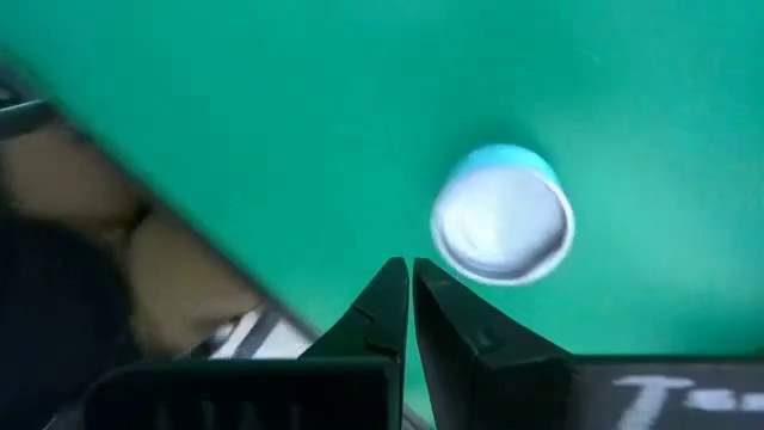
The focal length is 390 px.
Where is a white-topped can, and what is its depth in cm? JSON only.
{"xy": [503, 222], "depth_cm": 19.8}
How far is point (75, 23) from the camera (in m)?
0.239
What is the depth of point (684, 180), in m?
0.188
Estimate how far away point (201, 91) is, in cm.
23.8
